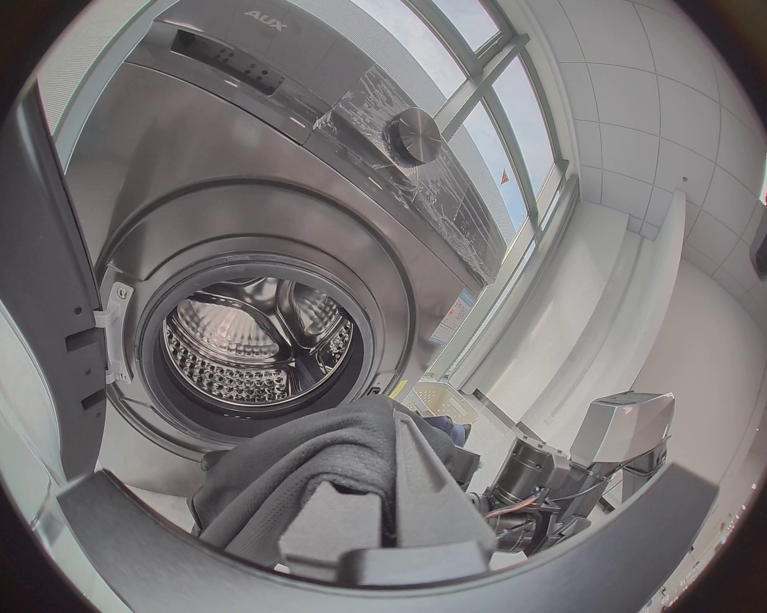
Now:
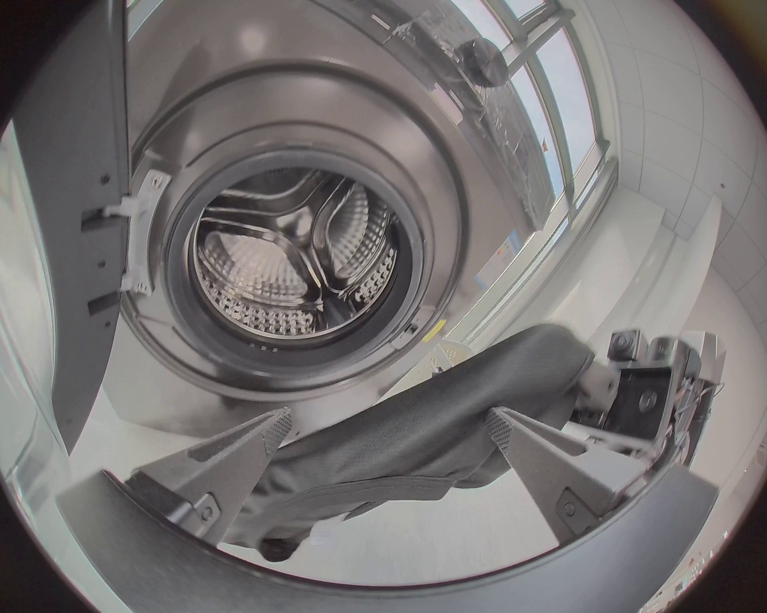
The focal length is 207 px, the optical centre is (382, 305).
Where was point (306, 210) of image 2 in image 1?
[270, 277]
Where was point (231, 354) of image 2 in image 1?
[204, 429]
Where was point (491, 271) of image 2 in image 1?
[446, 329]
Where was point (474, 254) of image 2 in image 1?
[425, 319]
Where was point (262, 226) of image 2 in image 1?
[229, 295]
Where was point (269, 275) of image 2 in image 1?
[241, 335]
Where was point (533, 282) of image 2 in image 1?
[507, 308]
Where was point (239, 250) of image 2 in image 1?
[210, 313]
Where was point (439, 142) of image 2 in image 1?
[372, 231]
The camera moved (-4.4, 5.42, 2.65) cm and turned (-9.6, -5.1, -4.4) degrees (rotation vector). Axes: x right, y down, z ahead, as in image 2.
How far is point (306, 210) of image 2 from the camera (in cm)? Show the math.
Match in image 1: (270, 277)
Lens distortion: too large to triangulate
Depth ≈ 42.8 cm
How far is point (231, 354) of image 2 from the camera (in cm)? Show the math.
Match in image 1: (204, 429)
Lens distortion: too large to triangulate
Depth ≈ 25.0 cm
